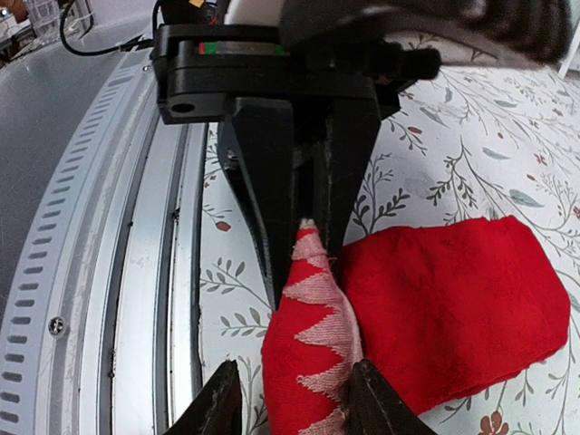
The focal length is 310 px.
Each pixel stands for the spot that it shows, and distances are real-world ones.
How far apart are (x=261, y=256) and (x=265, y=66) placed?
0.071 m

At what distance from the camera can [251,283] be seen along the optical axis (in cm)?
14.2

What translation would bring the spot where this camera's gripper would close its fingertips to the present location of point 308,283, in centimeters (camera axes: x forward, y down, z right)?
(0.5, -3.0, 0.4)

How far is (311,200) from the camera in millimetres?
111

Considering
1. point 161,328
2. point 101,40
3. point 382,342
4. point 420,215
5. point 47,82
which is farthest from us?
point 101,40

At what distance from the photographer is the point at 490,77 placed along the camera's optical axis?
0.287 m

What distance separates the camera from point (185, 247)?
6.11 inches

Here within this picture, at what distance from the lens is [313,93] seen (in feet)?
0.304

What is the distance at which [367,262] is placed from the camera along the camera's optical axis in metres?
0.127

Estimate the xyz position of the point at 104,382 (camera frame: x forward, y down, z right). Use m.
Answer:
(0.110, 0.077, -0.086)

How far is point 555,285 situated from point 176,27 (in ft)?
0.674

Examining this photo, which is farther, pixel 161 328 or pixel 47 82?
pixel 47 82

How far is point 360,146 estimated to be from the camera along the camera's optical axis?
3.97 inches

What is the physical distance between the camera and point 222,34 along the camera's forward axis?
0.279 ft

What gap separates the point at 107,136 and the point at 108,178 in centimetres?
5.5

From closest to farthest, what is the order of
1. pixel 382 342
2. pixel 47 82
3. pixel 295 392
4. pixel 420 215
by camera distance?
pixel 295 392, pixel 382 342, pixel 420 215, pixel 47 82

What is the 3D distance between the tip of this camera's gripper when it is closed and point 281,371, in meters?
0.009

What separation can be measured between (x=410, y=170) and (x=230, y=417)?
0.173m

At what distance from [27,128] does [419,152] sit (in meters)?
0.383

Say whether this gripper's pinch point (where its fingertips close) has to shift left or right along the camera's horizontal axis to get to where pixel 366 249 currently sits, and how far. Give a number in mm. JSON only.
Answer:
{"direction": "right", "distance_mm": 31}

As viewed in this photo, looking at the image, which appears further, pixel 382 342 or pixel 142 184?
pixel 142 184

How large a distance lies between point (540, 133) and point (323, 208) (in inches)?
10.52

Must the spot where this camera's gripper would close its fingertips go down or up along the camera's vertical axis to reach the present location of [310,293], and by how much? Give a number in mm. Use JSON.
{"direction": "up", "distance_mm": 27}

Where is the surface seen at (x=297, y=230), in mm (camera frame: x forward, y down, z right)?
(106, 5, 2)

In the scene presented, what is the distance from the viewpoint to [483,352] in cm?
10.6

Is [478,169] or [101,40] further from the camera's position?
[101,40]

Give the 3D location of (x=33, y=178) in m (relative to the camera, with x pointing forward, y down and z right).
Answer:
(0.191, -0.030, -0.212)
